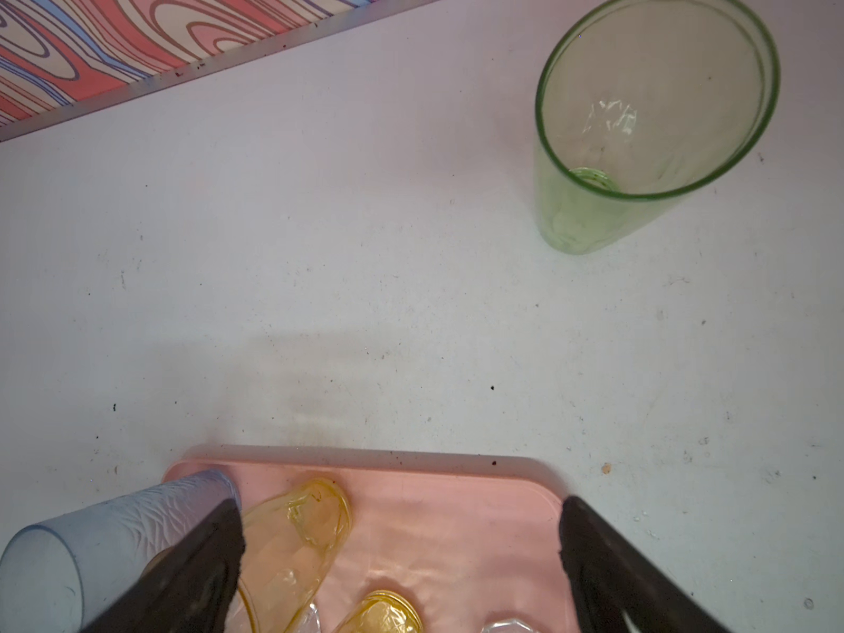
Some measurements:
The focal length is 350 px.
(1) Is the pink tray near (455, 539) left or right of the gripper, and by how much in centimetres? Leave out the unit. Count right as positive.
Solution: 4.5
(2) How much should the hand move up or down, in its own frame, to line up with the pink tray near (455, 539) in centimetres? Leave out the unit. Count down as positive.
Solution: 18.7
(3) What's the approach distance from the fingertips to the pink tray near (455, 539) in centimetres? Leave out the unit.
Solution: 11.7
